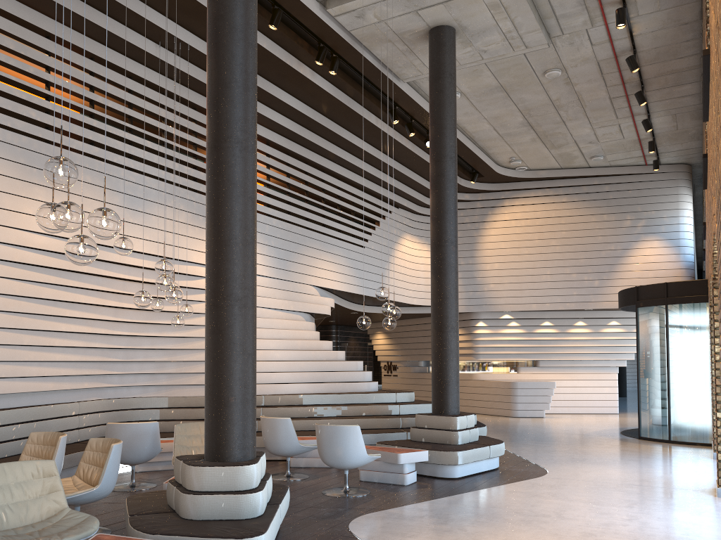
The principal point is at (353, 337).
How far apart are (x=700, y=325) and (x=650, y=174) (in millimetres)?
6083

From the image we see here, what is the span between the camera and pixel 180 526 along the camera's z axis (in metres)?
4.02

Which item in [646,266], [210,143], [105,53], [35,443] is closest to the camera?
[210,143]

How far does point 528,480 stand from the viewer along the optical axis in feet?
24.2

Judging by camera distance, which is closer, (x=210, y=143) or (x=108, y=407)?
(x=210, y=143)

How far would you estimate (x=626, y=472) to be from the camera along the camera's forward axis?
309 inches

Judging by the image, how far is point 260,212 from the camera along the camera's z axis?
10.6 m

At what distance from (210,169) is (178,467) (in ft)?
7.18

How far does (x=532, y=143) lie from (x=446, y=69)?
5666mm

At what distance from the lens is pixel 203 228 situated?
365 inches

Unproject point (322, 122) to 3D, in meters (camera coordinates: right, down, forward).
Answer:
(-0.55, -3.76, 10.87)

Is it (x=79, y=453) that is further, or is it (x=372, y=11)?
(x=372, y=11)

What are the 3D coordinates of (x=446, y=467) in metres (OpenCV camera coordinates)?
(1.12, 1.57, 7.49)

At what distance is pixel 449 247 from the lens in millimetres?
8338

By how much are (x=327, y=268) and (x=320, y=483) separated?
5.85m

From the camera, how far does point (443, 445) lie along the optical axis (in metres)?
7.90

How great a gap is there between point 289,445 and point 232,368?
10.4 feet

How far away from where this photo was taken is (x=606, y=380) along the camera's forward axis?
1696 cm

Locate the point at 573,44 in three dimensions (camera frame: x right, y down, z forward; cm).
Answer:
(328, -437, 926)

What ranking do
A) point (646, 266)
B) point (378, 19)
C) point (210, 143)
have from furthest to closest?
point (646, 266) > point (378, 19) > point (210, 143)

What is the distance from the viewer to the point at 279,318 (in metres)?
10.8

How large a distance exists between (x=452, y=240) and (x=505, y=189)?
811 centimetres

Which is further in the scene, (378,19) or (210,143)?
(378,19)
